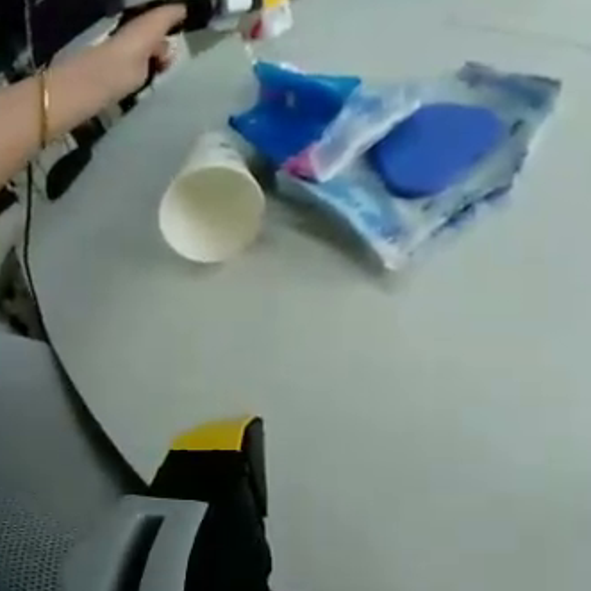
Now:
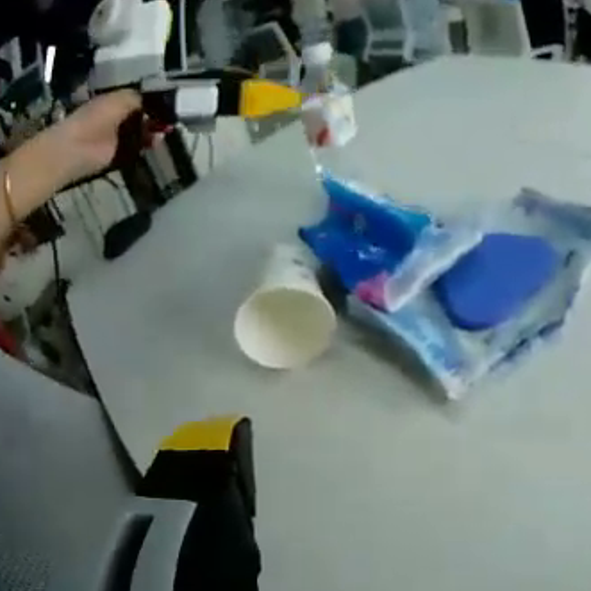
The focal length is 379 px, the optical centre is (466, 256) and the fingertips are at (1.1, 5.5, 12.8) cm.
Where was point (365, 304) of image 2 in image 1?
[293, 177]
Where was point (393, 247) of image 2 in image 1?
[323, 117]
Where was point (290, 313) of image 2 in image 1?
[216, 197]
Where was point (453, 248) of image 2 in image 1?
[388, 115]
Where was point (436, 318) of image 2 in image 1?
[371, 187]
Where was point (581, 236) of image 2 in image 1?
[528, 106]
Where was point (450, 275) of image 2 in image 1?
[385, 143]
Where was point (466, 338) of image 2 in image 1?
[404, 205]
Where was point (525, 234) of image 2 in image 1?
[468, 104]
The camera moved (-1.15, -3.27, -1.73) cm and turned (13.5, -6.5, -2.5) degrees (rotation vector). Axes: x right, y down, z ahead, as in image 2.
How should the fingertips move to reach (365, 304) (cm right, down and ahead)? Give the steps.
Same point in image 1: (293, 177)
Lens distortion: too large to triangulate
Depth: about 24.5 cm
Right of the camera: about -6.8 cm
Down from the camera: about 3.2 cm
From the fingertips = (right, down, depth) - fingertips = (-6.8, 3.2, 24.5) - (1.1, 5.5, 12.8) = (-7.9, -2.3, 11.7) cm
Between the fingers? no
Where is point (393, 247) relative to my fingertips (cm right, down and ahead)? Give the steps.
Same point in image 1: (323, 117)
Lens distortion: too large to triangulate
Depth: about 26.9 cm
Right of the camera = (x - centre x) * depth / focal length = (393 - 466) * 26.9 / 379 = -5.2 cm
Down from the camera = (y - centre y) * depth / focal length = (247 - 256) * 26.9 / 379 = -0.6 cm
From the fingertips = (right, down, depth) - fingertips = (-5.2, -0.6, 26.9) - (1.1, 5.5, 12.8) = (-6.3, -6.1, 14.1) cm
Between the fingers? no
